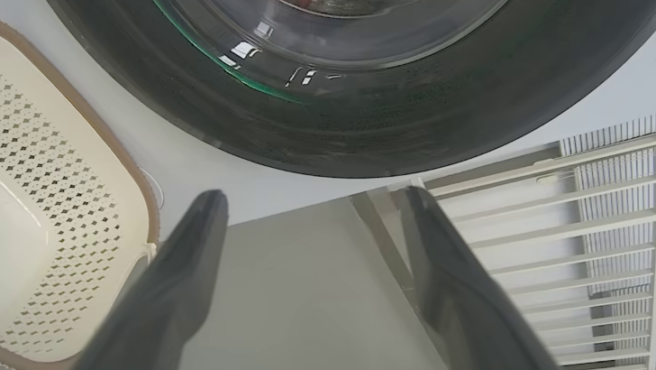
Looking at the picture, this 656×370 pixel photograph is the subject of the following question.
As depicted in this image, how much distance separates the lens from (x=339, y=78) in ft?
1.25

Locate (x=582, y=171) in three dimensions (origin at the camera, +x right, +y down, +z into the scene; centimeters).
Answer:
(83.8, -4.6, 146.8)

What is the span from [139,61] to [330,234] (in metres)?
1.04

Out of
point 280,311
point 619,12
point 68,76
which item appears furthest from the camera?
point 280,311

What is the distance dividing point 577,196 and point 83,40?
1554 mm

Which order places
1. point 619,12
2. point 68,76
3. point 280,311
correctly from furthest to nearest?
point 280,311, point 68,76, point 619,12

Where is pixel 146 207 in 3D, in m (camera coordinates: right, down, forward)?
(-0.203, 0.026, 0.488)

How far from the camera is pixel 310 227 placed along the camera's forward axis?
122.7cm

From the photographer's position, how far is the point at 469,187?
1.62 metres

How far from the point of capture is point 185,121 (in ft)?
1.25

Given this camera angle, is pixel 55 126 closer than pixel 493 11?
No

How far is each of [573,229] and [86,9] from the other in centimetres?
163.0

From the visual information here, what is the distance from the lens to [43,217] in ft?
1.66

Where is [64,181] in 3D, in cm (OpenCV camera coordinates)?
(-29.9, -0.2, 48.6)

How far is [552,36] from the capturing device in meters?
0.33

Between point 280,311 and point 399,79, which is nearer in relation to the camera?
point 399,79

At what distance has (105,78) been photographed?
1.369ft

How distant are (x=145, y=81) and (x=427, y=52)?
24.2 cm

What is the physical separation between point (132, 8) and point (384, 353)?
1376 mm

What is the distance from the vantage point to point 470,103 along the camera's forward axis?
1.207ft

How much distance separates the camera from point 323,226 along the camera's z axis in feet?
4.30

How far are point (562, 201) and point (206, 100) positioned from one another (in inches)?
56.99

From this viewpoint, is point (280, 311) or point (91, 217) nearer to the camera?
point (91, 217)
